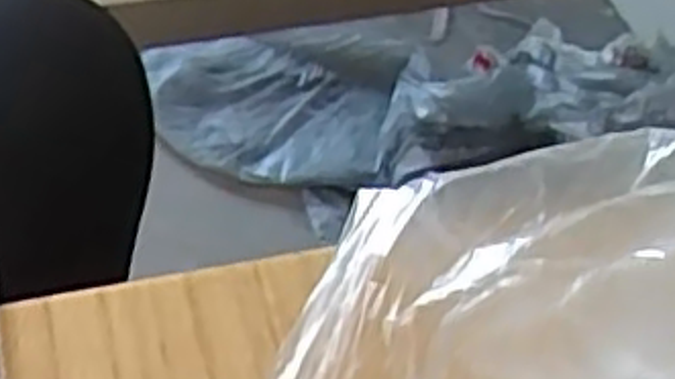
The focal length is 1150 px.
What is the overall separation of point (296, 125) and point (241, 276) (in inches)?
29.54

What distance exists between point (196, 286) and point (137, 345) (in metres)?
0.027

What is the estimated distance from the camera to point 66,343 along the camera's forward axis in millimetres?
327

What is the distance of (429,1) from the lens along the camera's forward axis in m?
0.588

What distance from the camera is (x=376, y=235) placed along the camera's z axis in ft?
0.731

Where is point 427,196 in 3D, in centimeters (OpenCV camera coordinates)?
(1.7, 0.1, 22.3)

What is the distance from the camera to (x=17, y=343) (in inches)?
12.89

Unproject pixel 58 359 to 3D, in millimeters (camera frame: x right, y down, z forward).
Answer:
(-79, 48, 323)

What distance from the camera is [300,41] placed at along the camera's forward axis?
43.99 inches

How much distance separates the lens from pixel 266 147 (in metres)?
1.072

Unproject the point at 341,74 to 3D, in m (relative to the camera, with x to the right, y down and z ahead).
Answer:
(0.003, -0.111, 1.113)

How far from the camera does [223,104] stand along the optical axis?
3.587 ft

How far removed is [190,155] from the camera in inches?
41.61

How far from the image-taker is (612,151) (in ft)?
0.758
